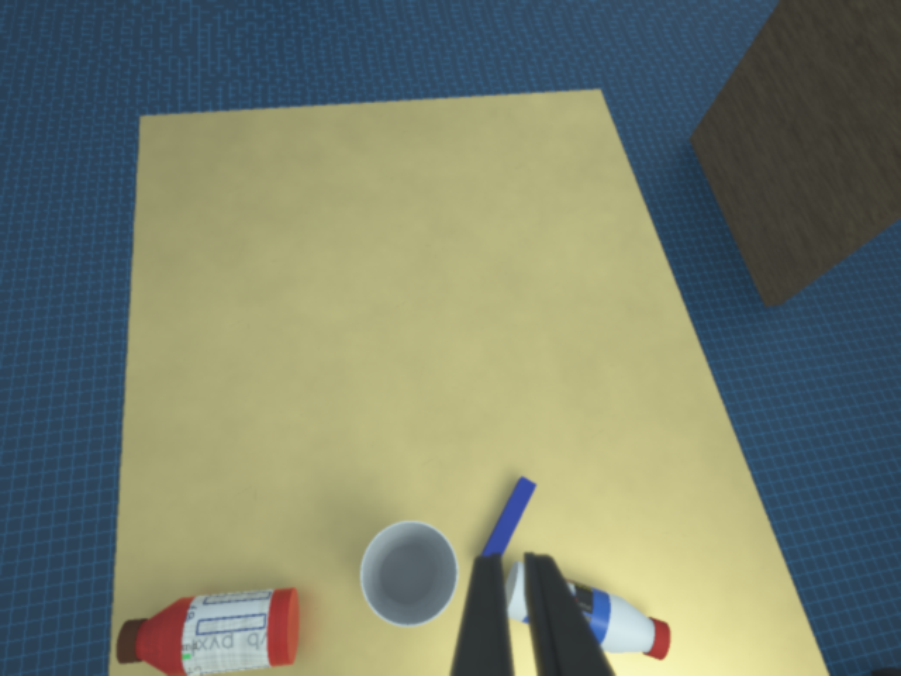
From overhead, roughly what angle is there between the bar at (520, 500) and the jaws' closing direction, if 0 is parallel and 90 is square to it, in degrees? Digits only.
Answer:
59
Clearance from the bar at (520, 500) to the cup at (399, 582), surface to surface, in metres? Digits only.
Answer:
0.03
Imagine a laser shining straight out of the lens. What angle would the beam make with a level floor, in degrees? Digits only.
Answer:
65
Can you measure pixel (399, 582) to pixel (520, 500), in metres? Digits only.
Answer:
0.13
